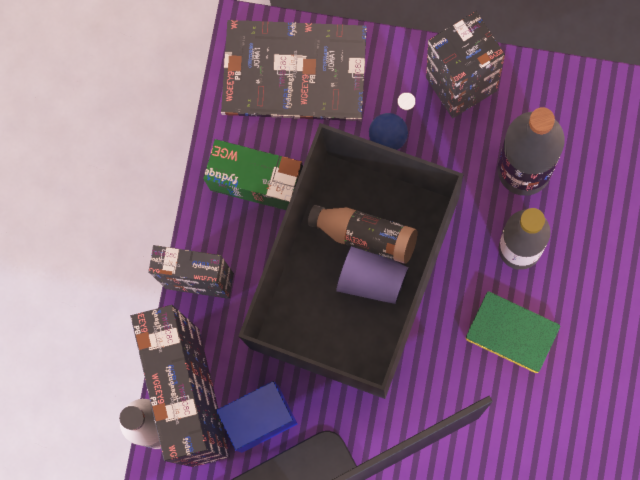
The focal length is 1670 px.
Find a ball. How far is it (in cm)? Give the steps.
Location: (388, 130)
Edges: (371, 123), (406, 136)
Apparent size = √((406 - 371)² + (136 - 123)²) = 37 px
Physical size ≈ 5.1 cm
Depth = focal length · physical size / apparent size = 1670 · 5.1 / 37 = 230.2 cm
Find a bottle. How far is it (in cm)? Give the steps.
Location: (530, 152)
Edges: (504, 142), (557, 160)
Apparent size = √((557 - 504)² + (160 - 142)²) = 56 px
Physical size ≈ 7.2 cm
Depth = focal length · physical size / apparent size = 1670 · 7.2 / 56 = 214.7 cm
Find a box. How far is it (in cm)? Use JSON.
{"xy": [464, 64], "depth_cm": 216.5}
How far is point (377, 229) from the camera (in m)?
2.222
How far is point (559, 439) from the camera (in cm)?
227.6
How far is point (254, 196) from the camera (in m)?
2.299
